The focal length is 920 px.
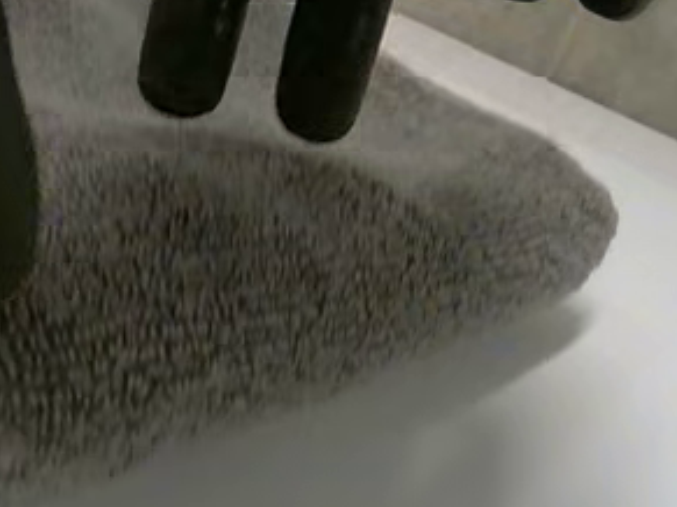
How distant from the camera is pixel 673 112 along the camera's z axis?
650 mm

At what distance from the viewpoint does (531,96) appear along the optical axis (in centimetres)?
64.3

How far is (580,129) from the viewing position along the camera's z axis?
1.983ft

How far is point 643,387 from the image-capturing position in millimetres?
316

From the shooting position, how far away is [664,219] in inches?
19.44

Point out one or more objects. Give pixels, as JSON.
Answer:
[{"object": "towel", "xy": [205, 266]}]

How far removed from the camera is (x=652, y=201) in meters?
0.512

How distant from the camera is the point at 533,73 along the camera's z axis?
699 millimetres

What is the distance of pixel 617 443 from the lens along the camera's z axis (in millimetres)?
278
